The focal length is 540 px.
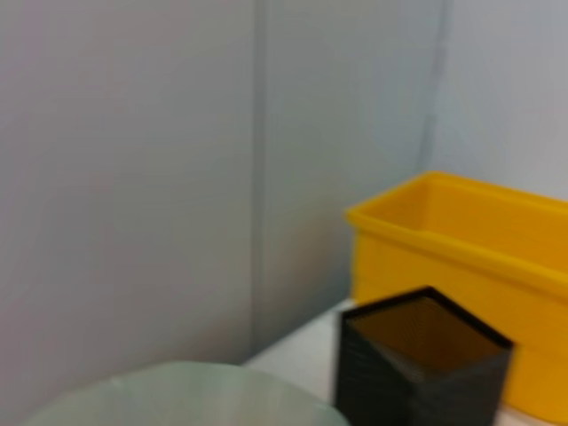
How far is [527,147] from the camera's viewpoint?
70.6 centimetres

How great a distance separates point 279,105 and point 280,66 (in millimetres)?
31

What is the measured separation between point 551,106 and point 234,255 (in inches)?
18.35

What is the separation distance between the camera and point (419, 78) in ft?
2.28

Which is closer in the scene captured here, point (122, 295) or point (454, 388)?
point (454, 388)

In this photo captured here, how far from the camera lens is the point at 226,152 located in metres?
0.41

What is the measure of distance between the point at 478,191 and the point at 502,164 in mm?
272

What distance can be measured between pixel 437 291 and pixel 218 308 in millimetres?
190

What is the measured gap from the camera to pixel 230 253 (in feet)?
1.46

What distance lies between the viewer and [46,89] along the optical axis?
0.937 feet

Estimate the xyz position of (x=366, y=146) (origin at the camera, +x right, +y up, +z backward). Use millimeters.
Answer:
(100, 77, -609)

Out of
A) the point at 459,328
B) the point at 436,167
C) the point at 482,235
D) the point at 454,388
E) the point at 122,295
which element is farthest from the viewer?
the point at 436,167

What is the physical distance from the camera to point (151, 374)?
0.35m

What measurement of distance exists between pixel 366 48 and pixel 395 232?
233 millimetres

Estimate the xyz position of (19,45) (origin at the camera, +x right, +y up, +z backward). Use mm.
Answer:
(-127, 84, -269)

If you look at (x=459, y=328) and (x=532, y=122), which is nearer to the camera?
(x=459, y=328)

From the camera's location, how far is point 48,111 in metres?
0.29

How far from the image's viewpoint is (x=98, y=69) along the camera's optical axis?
1.002 feet

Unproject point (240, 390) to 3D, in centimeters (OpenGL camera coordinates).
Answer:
(-2.4, -11.4, -35.1)

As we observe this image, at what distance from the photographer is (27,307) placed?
315 mm

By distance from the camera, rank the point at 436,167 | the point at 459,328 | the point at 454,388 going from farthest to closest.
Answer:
1. the point at 436,167
2. the point at 459,328
3. the point at 454,388

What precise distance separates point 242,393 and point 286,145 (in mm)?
214

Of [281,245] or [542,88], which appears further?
[542,88]
